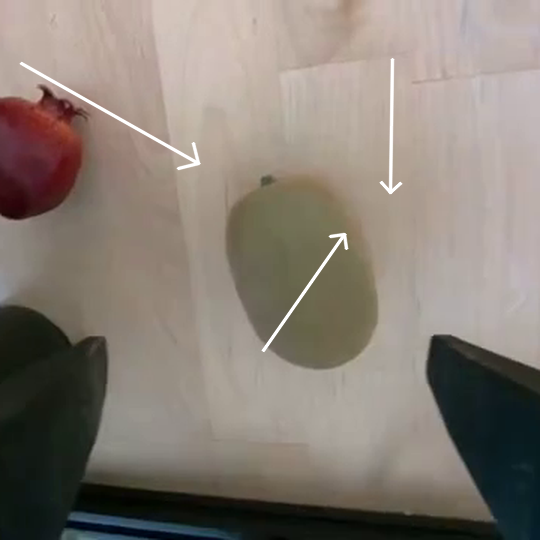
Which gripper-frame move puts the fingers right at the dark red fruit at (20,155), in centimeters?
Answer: 8.5 cm left, 3.3 cm up, 8.8 cm forward
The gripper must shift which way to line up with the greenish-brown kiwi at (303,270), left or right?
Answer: right
